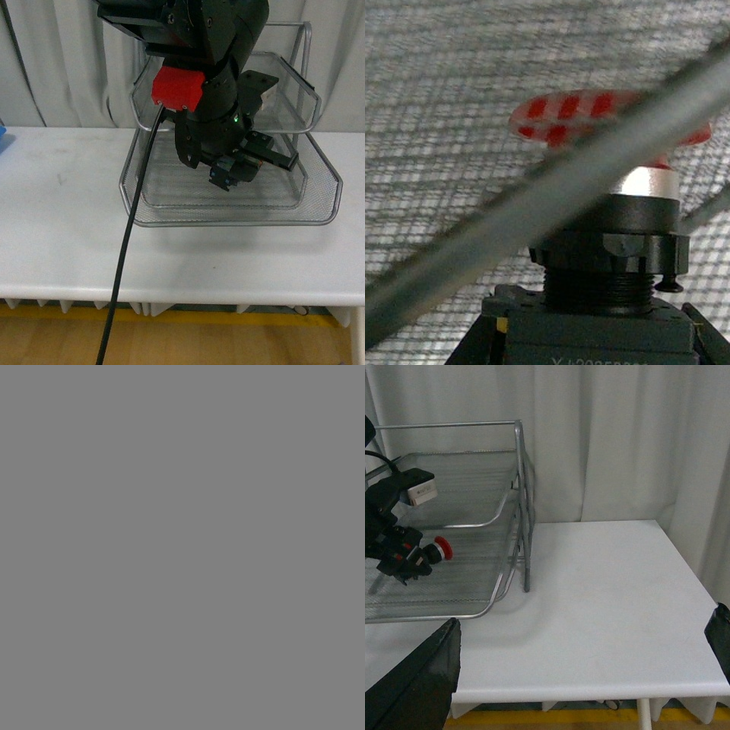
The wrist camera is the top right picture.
Question: Estimate depth: the surface at (x=583, y=304).
Answer: 83 millimeters

Question: Let me know the depth of the surface at (x=625, y=278).
Answer: 83 millimeters

Question: What's the depth to the surface at (x=597, y=143)?
Answer: 90 millimeters

Question: Could you tell me how far apart the surface at (x=463, y=359) and the surface at (x=617, y=104) really are?
Answer: 55 millimeters

